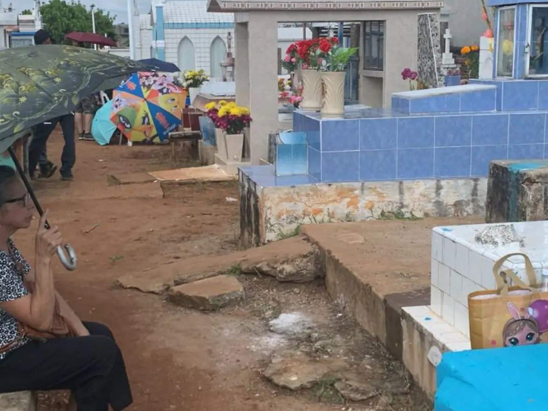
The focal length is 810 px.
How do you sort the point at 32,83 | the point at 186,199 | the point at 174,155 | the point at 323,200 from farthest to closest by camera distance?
the point at 174,155 > the point at 186,199 > the point at 323,200 > the point at 32,83

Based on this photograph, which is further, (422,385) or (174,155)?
(174,155)

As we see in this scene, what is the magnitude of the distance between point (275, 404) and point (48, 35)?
25.7ft

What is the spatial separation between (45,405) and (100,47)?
19.2 metres

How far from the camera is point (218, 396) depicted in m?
4.44

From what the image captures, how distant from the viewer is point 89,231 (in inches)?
345

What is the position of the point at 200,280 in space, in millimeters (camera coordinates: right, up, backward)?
(-560, -576, -6207)

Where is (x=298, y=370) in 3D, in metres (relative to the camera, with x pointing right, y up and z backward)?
(0.14, -0.93, -4.58)

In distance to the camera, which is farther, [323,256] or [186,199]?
[186,199]

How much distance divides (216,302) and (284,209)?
1.58 metres

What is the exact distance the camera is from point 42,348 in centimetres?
345

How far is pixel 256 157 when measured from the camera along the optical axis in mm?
10706

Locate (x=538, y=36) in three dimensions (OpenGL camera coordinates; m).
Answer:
(2.56, 1.64, -7.85)

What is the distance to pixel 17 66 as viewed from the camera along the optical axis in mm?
3348

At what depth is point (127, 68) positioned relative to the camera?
12.2ft

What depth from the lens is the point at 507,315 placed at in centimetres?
313

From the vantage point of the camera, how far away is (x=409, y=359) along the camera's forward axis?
14.1 ft

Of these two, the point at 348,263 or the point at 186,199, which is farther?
the point at 186,199

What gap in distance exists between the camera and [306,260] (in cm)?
617

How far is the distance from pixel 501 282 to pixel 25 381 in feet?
6.63

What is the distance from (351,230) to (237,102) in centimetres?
569

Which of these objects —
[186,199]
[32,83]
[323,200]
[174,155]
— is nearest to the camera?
[32,83]

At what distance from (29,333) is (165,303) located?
2540 mm
